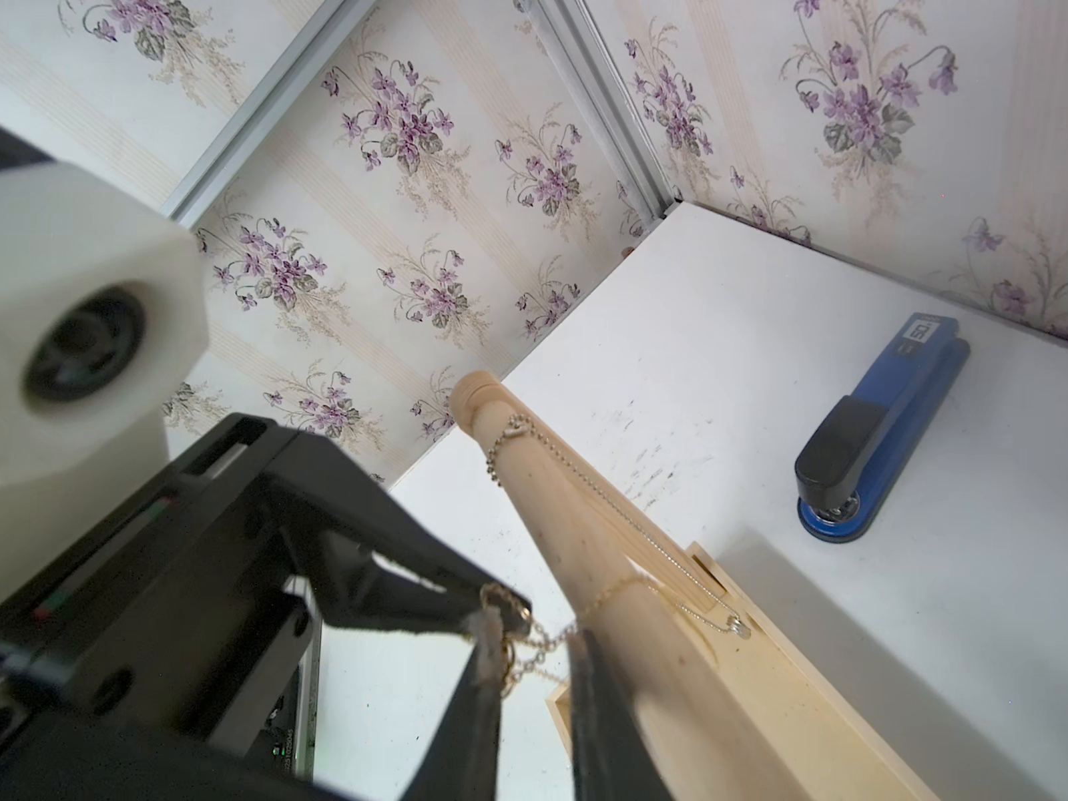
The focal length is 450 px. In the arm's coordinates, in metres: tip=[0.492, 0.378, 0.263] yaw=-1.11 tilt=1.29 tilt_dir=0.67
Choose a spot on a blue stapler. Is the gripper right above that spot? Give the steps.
Blue stapler: at (866, 438)
Going straight down, the gripper lands at: (805, 779)
Error right in the image ≈ 0.099 m
Error up in the image ≈ 0.138 m
Image right, in the arm's axes = (cos(yaw), sin(yaw)) = (cos(-1.11), sin(-1.11)) = (0.445, -0.896)
Image up, in the arm's axes = (-sin(yaw), cos(yaw)) = (0.896, 0.445)
Move = error right × image right + error up × image up = 0.099 × (0.445, -0.896) + 0.138 × (0.896, 0.445) = (0.168, -0.027) m
Target = tip + move = (0.492, 0.378) + (0.168, -0.027) = (0.660, 0.351) m
Distance to move = √(0.168² + (-0.027)²) = 0.170 m
Lined up (within 0.02 m)? 0.170 ≥ 0.02, so no
